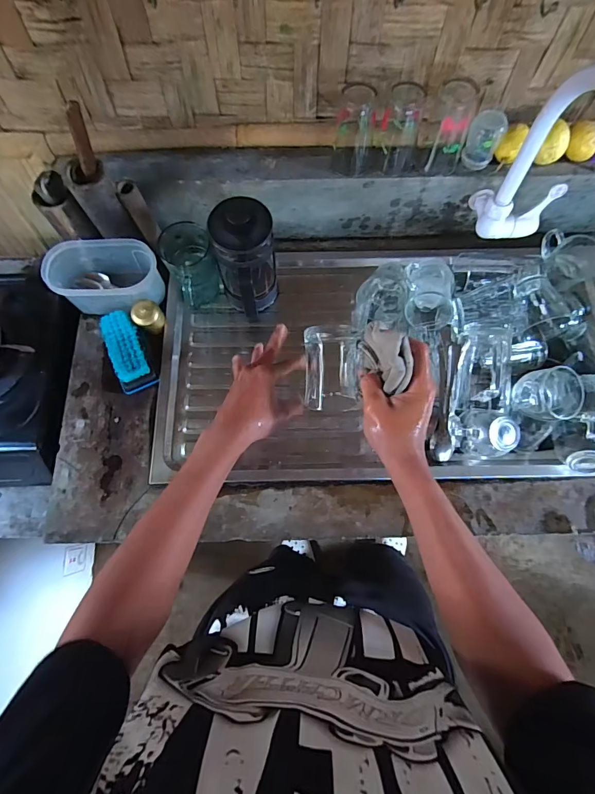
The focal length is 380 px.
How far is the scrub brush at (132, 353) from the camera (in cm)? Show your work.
Edge pixels: (118, 310), (144, 390)
Physical size across the line of sight ≈ 13.4 cm
Size in the image = √((144 - 118)² + (390 - 310)²) = 84 px
Distance = focal length · physical size / size in the image = 380 · 13.4 / 84 = 60.6 cm
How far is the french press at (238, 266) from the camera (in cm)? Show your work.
Edge pixels: (222, 200), (256, 319)
Physical size across the line of sight ≈ 18.7 cm
Size in the image = √((256 - 222)² + (319 - 200)²) = 124 px
Distance = focal length · physical size / size in the image = 380 · 18.7 / 124 = 57.3 cm
